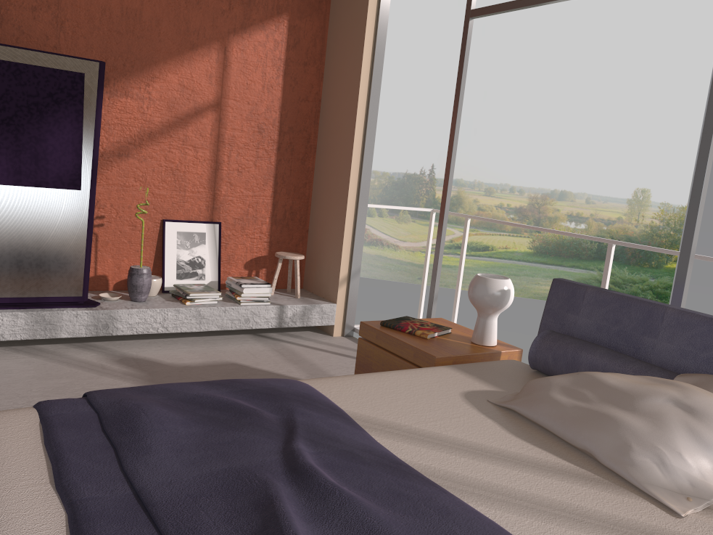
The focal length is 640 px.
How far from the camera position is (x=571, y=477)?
5.92 ft

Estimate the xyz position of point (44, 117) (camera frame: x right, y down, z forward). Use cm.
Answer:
(-192, -92, 394)

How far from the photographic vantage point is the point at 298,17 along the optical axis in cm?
514

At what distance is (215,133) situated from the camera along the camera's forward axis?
4954 millimetres

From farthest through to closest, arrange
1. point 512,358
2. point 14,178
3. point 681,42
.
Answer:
point 681,42 > point 14,178 > point 512,358

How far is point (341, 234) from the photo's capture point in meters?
5.10

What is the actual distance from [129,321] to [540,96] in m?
19.1

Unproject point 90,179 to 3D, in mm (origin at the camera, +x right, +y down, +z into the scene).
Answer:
(-1712, -564, 4123)

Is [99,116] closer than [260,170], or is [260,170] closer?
[99,116]

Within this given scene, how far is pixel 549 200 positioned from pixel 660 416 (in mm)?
20251

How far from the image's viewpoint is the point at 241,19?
490cm

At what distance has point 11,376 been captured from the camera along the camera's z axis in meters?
3.60

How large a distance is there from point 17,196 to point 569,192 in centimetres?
1957

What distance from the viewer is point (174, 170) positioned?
4839mm

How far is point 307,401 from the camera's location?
2.07 metres

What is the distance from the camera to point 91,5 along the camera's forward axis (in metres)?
4.33

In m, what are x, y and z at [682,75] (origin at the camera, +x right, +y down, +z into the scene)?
(10.24, -6.03, 20.24)

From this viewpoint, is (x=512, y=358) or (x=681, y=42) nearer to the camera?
(x=512, y=358)

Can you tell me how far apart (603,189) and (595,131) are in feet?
6.19

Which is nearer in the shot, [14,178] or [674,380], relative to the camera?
[674,380]

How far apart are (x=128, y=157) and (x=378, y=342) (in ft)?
8.32

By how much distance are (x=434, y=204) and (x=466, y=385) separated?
63.9ft

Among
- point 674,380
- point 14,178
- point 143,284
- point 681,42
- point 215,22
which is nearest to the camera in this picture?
point 674,380
